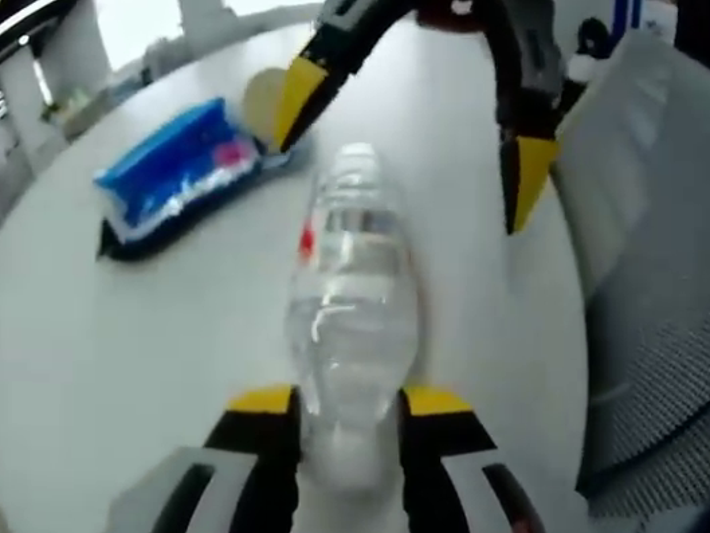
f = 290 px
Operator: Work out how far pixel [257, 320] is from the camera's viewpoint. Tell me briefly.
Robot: Around 15.7cm.
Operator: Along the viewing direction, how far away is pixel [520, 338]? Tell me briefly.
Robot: Somewhere near 14.2cm.
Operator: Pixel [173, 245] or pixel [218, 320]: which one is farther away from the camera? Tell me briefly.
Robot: The more distant is pixel [173, 245].
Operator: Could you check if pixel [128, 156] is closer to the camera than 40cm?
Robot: yes
